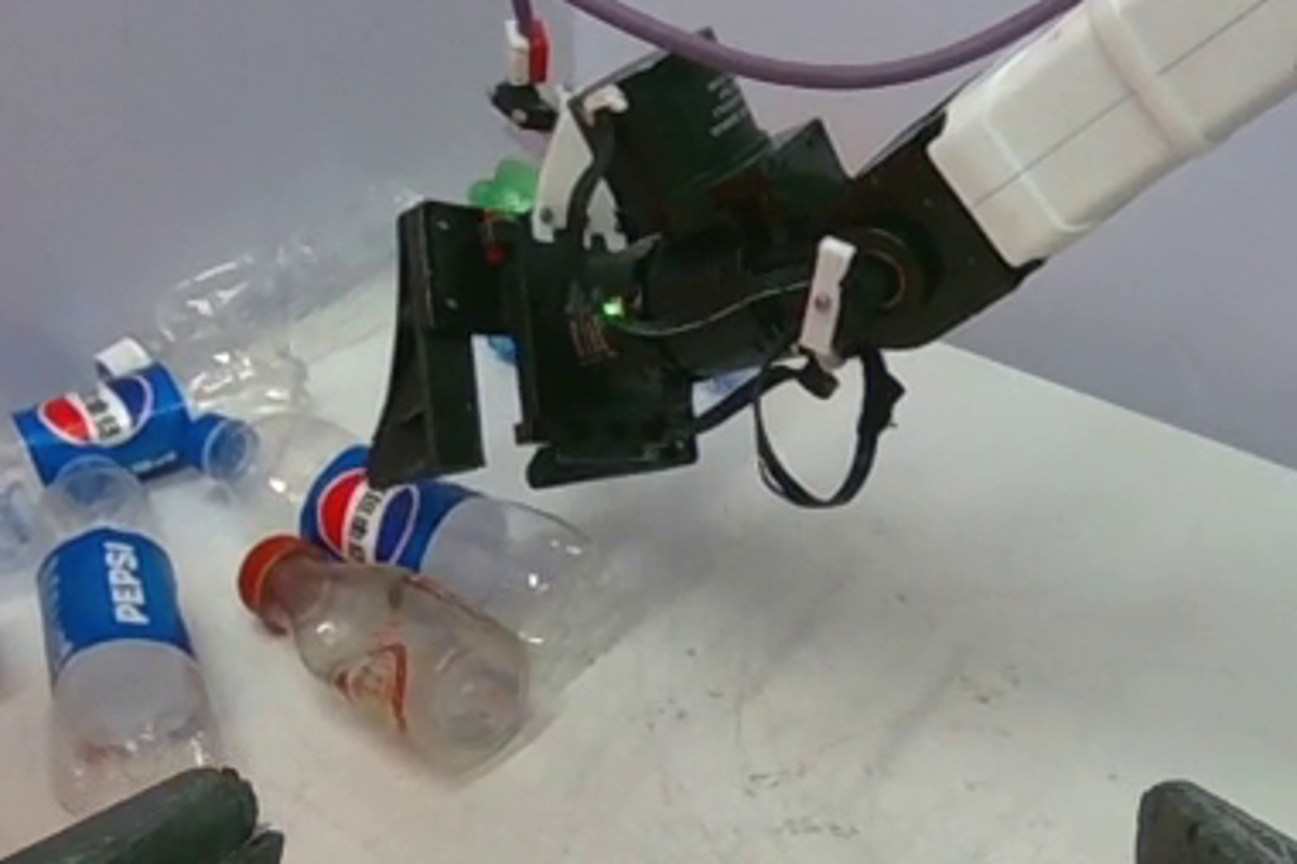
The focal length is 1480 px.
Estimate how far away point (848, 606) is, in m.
0.694
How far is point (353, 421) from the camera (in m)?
0.797
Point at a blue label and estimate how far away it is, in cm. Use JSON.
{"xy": [104, 575], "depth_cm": 60.1}
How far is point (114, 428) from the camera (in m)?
0.713
